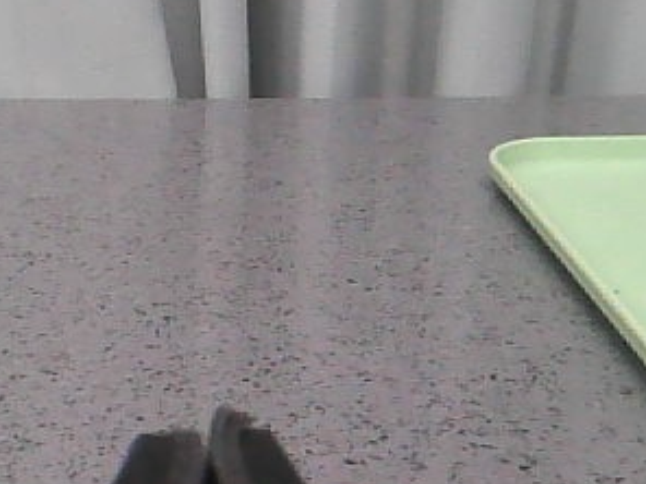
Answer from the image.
How far is the spot at (527, 219) from where the picture was taken in inches?
18.2 inches
Report the depth value at the spot at (134, 81). I need it in inches.
25.1 inches
What's the depth of the spot at (487, 354) in this frame in inches?
13.6 inches
Can you tell how far the spot at (16, 288) is from the camera in inches?
15.0 inches
Please tell me the depth of the spot at (208, 182) as seen from the camera. I need it in inches.
19.6 inches
Is the spot at (166, 380) less than 30 inches away from where the picture was taken? Write 1 for yes and 0 for no.
1
How far is the spot at (238, 22) from where the picture was taken in inches?
25.0 inches
